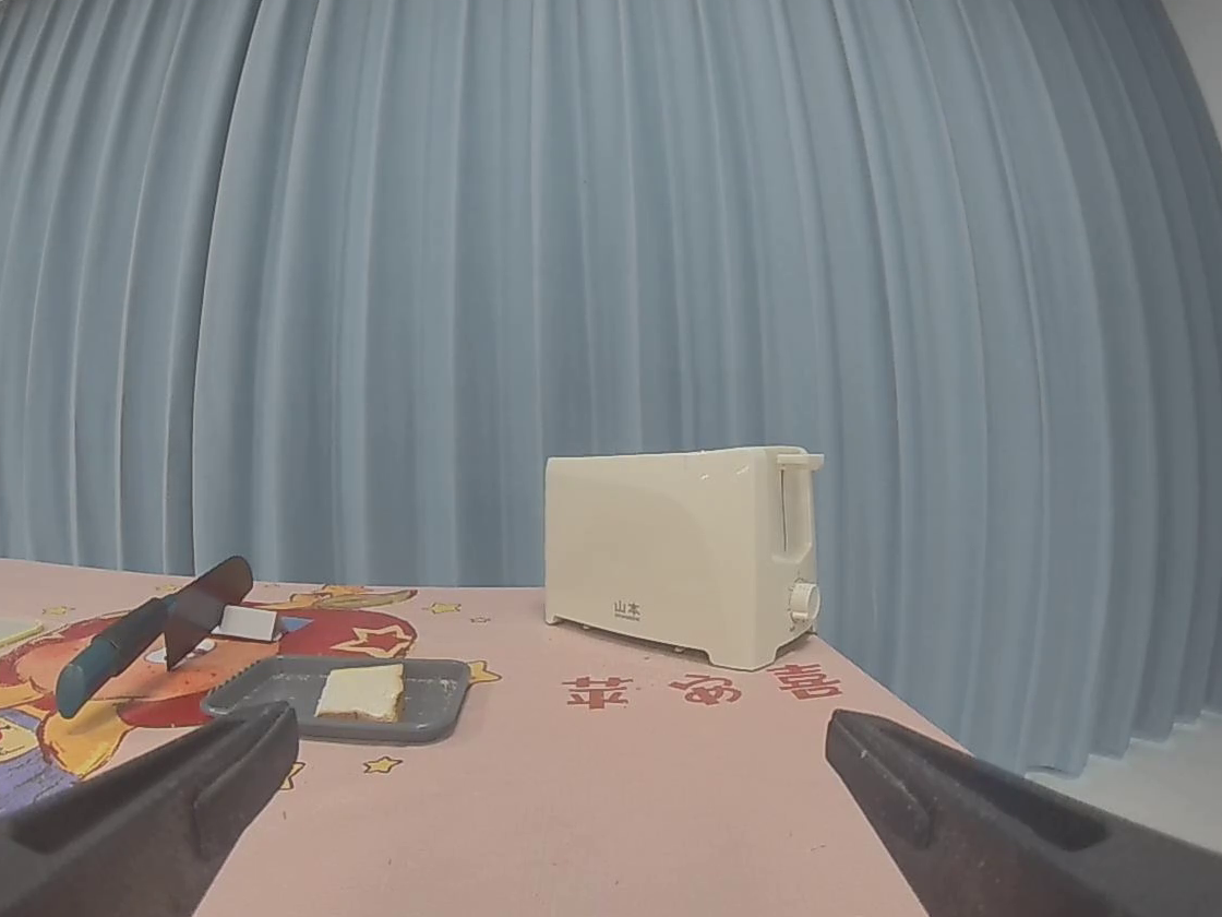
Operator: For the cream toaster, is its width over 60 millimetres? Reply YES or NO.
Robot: YES
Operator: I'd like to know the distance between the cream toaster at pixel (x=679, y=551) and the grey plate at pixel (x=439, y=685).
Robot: 199 millimetres
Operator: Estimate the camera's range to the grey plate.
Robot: 364 millimetres
